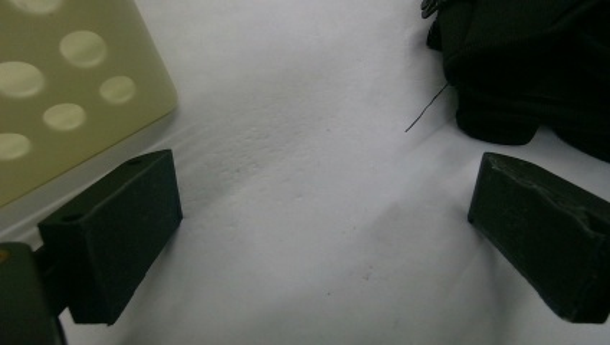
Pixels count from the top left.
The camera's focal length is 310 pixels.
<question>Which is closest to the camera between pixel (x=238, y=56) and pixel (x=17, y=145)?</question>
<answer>Pixel (x=17, y=145)</answer>
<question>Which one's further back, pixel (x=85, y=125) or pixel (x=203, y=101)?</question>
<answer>Pixel (x=203, y=101)</answer>
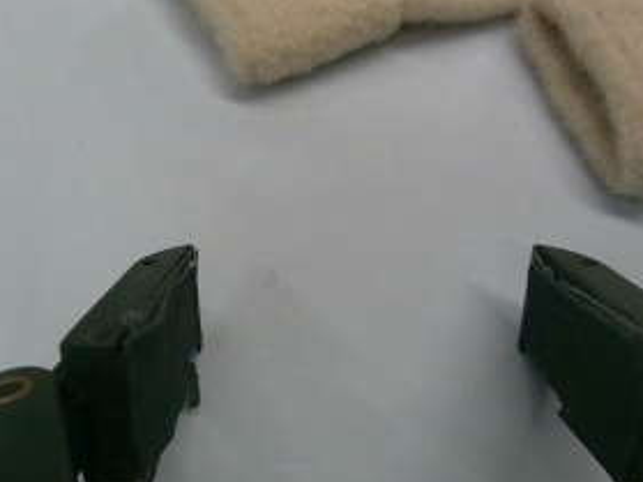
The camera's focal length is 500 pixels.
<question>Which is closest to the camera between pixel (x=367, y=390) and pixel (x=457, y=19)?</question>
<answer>Pixel (x=367, y=390)</answer>
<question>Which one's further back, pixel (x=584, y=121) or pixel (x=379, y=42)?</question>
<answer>Pixel (x=379, y=42)</answer>
